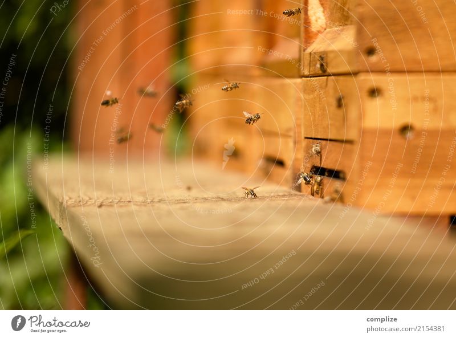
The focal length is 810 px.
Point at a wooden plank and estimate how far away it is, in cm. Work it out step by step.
Position in the image: (332, 108)
Endpoints: (328, 77), (335, 139)
Apparent span = sqrt((335 - 328)^2 + (139 - 77)^2) = 62 px
Actual span: about 5.2 cm
Distance from the camera = focal length * actual span / apparent span = 810 * 5.2 / 62 = 67.9 cm
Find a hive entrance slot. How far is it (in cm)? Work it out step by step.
Position in the image: (328, 172)
Endpoints: (310, 169), (345, 176)
Apparent span = sqrt((345 - 310)^2 + (176 - 169)^2) = 36 px
Actual span: about 3.1 cm
Distance from the camera = focal length * actual span / apparent span = 810 * 3.1 / 36 = 69.8 cm
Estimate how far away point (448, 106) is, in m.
0.682
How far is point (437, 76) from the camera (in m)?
0.673
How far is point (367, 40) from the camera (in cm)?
65.9
